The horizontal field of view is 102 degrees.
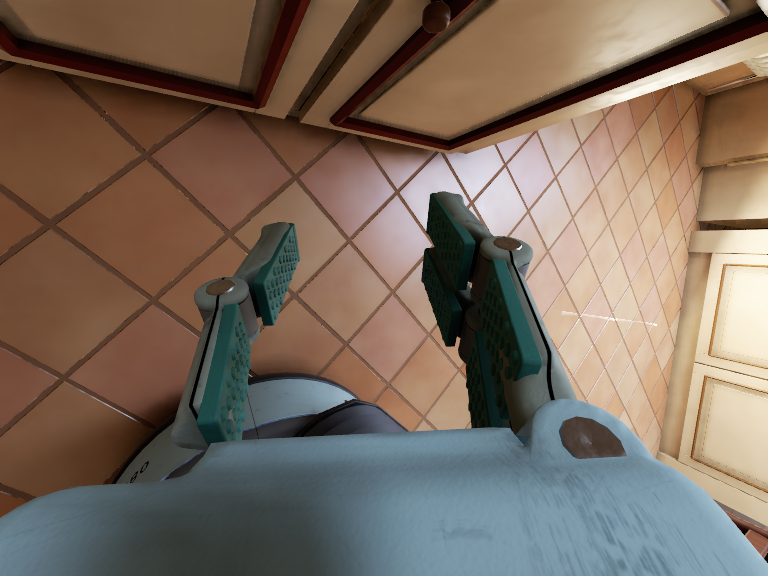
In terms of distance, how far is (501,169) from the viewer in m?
0.882

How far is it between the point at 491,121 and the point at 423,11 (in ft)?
1.126

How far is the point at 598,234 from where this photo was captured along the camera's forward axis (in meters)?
1.163

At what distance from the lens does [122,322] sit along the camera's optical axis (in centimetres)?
51.2

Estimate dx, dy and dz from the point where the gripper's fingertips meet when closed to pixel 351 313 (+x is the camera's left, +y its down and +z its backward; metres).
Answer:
(0.065, 0.070, -0.582)

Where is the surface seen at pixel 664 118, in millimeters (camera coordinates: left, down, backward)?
(-1154, -697, -1290)

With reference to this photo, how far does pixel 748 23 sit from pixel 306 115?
1.764 feet

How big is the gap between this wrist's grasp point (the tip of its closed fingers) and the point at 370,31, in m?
0.318

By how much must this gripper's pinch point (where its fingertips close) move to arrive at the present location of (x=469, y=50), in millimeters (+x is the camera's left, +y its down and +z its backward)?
(-105, -255, -224)

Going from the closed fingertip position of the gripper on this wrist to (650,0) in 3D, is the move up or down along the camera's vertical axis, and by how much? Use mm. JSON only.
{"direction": "up", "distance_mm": 241}

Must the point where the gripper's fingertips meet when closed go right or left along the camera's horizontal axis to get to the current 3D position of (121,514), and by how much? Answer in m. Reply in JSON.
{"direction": "left", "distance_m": 0.018}

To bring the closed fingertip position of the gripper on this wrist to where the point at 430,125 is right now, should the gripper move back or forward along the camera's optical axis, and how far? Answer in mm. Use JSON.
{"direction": "forward", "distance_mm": 445}

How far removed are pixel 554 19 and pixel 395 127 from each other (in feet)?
1.109

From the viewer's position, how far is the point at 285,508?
0.032 metres

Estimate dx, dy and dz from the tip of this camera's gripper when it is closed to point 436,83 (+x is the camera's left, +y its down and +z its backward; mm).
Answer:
(-80, -266, -297)

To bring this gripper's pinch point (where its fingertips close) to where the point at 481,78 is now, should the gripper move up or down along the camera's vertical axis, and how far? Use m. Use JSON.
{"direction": "up", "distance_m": 0.262}

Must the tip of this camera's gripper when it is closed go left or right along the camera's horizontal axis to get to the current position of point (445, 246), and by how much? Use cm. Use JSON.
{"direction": "right", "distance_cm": 3.1}

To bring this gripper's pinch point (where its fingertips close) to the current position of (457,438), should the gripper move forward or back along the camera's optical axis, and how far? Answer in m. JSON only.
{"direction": "back", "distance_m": 0.085}

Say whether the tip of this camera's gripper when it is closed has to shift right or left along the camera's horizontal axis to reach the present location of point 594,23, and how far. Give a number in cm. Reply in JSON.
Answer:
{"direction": "right", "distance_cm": 21.4}

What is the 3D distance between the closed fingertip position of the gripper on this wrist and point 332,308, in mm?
571
